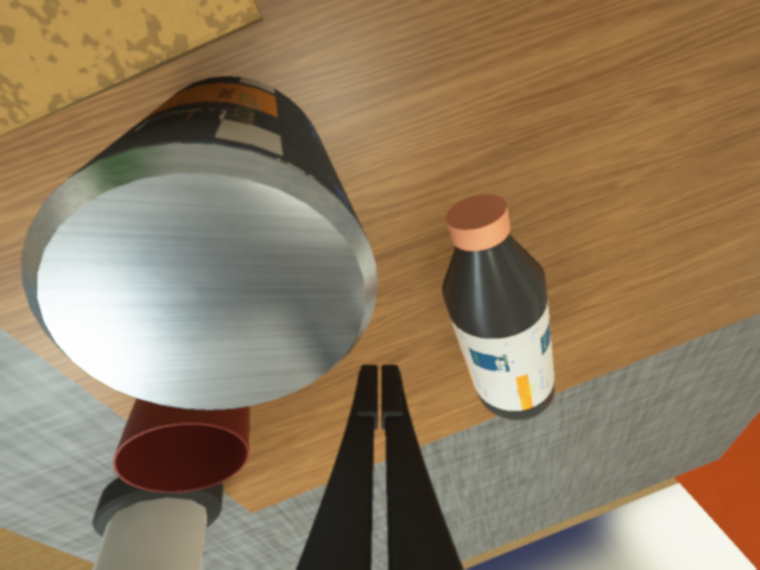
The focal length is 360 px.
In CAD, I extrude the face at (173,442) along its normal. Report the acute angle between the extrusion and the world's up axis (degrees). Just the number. 87
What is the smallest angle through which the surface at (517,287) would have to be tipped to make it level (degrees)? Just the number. 29
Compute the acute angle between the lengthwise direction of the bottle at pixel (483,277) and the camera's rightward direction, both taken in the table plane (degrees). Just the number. 69
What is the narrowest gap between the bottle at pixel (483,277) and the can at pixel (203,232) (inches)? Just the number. 2.4
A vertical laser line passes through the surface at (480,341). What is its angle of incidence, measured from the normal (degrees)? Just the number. 47
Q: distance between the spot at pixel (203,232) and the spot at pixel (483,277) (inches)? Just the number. 5.7
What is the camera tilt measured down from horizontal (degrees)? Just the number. 51
